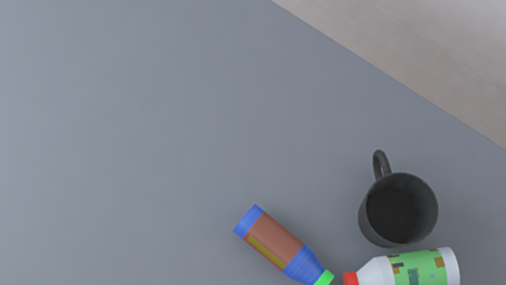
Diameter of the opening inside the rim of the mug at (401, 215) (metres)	0.083
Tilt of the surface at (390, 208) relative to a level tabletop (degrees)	0
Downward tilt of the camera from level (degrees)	75
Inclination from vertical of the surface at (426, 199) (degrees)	4
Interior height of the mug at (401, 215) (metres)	0.073
